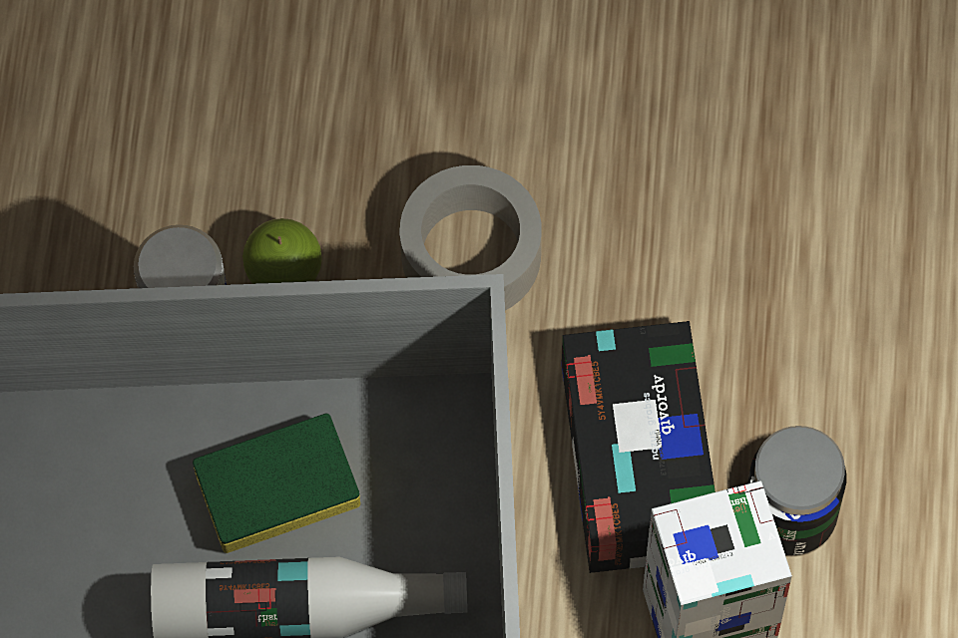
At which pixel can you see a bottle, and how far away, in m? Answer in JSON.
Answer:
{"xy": [291, 597], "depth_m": 2.617}

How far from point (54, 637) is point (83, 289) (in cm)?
28.4

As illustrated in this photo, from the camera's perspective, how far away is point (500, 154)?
2823 millimetres

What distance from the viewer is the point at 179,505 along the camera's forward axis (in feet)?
8.885

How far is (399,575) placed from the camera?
264.2cm

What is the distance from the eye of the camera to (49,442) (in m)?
2.729

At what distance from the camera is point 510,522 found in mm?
2524

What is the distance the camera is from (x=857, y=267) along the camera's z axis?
9.130 feet

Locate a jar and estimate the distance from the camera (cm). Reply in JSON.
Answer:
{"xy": [801, 485], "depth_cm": 260.6}

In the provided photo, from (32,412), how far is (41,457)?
0.124 ft

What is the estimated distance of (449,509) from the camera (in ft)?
8.875

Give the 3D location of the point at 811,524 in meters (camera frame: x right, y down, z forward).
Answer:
(0.244, 0.151, 2.627)

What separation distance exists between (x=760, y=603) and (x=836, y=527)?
185 millimetres

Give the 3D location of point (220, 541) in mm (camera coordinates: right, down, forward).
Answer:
(-194, 167, 2687)

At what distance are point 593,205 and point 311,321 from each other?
0.932 ft

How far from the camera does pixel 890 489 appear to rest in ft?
8.897
